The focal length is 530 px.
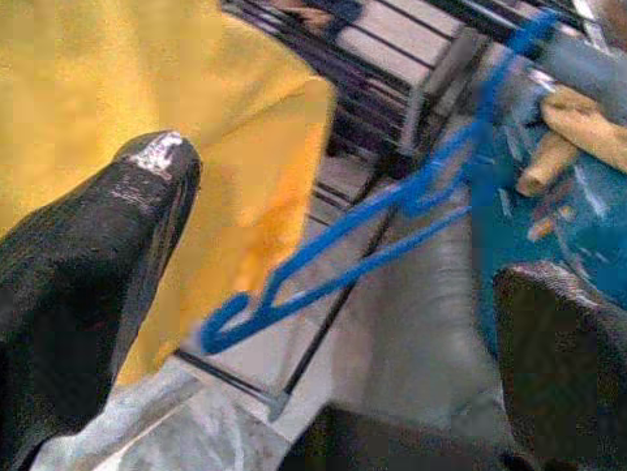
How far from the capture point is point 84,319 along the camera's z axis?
0.211 ft

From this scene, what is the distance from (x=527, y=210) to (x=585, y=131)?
14.8 centimetres

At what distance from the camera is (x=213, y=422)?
0.939 meters

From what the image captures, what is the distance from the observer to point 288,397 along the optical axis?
102.0cm

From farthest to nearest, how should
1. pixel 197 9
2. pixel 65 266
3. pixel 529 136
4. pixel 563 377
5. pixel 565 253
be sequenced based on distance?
1. pixel 529 136
2. pixel 565 253
3. pixel 197 9
4. pixel 563 377
5. pixel 65 266

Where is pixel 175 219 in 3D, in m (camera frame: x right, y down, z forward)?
(-0.022, -0.003, 0.083)

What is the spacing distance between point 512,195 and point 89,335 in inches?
36.18

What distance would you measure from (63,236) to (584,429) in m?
0.074

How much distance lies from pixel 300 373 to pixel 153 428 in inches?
12.01

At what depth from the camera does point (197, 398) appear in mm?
961

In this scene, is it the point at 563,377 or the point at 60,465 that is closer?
the point at 563,377

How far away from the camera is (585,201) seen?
0.691 metres

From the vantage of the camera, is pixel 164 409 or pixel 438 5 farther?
pixel 164 409

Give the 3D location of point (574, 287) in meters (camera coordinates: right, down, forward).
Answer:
(0.041, 0.008, 0.083)

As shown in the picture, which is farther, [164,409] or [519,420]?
[164,409]

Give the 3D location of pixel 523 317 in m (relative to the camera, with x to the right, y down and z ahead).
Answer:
(0.036, 0.014, 0.091)

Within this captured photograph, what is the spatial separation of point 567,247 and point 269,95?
1.653 ft

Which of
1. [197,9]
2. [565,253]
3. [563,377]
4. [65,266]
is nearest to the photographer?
[65,266]

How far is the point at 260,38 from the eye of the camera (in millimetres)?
333

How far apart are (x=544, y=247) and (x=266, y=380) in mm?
572

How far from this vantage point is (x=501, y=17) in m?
0.316

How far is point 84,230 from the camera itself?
0.211 ft

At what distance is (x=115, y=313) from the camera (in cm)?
6.7
